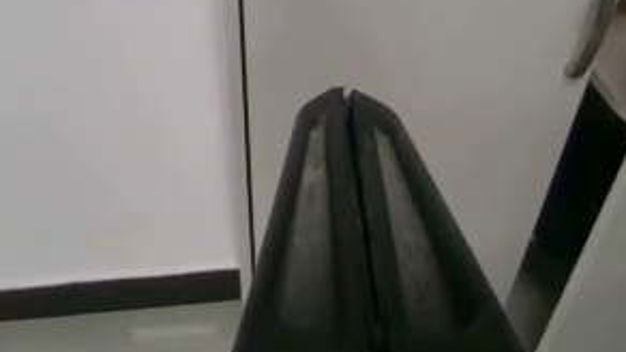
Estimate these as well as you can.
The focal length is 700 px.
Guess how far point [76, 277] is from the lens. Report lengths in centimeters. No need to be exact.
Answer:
101 centimeters
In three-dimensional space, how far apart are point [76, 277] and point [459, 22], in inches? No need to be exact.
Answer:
30 inches
